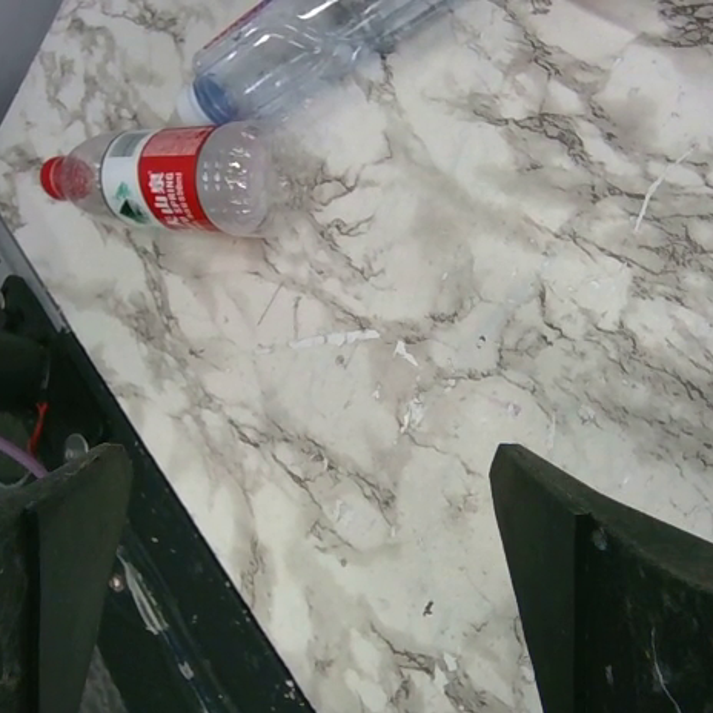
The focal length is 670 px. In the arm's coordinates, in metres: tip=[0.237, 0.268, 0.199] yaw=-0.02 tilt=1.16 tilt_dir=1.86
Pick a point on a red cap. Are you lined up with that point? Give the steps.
Red cap: pixel (48, 175)
Spot straight below the gripper: (555, 475)
Error right in the image: about -0.333 m
Error up in the image: about 0.220 m
Image right, in the arm's axes = (cos(yaw), sin(yaw)) = (cos(-0.02), sin(-0.02)) = (1.000, -0.020)
Image up, in the arm's axes = (-sin(yaw), cos(yaw)) = (0.020, 1.000)
Move = error right * image right + error up * image up = -0.333 * (1.000, -0.020) + 0.220 * (0.020, 1.000) = (-0.329, 0.227) m
Target = tip + move = (0.237, 0.268) + (-0.329, 0.227) = (-0.092, 0.495) m
Length of the move = sqrt((-0.329)^2 + 0.227^2) = 0.400 m
Lined up (within 0.02 m)? 0.400 >= 0.02, so no
